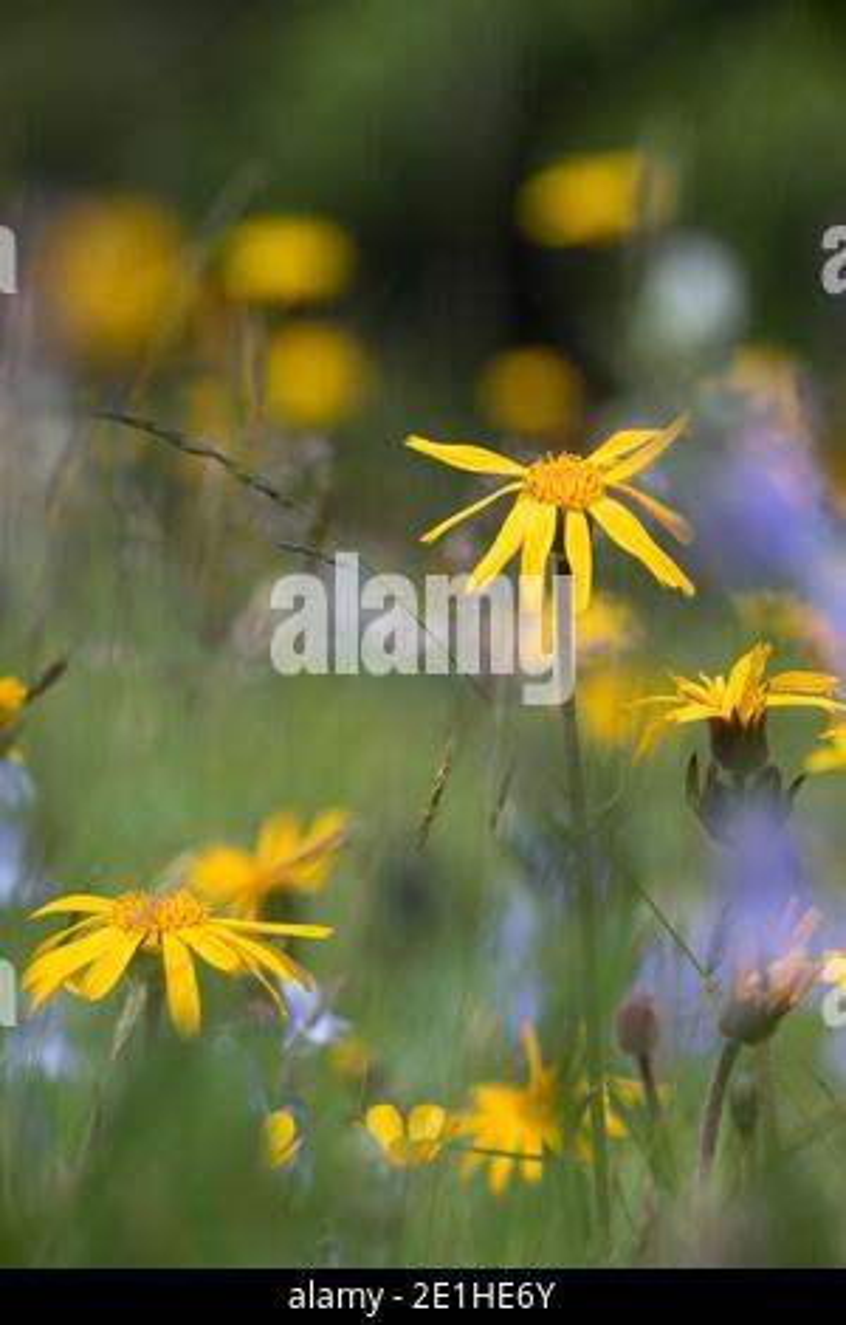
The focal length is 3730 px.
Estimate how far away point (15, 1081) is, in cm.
80.7
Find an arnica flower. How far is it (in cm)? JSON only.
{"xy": [164, 943], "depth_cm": 74.2}
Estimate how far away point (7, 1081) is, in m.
0.810
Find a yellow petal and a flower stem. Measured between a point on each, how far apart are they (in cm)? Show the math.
Yellow petal: at (272, 928), depth ≈ 74.0 cm
Flower stem: at (590, 971), depth ≈ 75.3 cm
Gap across the image ≈ 6.5 cm
Depth gap = 75.3 − 74.0 = 1.3 cm
Distance = √(gap across the image² + depth gap²) = √(6.5² + 1.3²) = 6.6 cm
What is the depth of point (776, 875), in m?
0.767
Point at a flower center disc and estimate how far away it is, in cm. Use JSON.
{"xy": [159, 911], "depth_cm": 75.6}
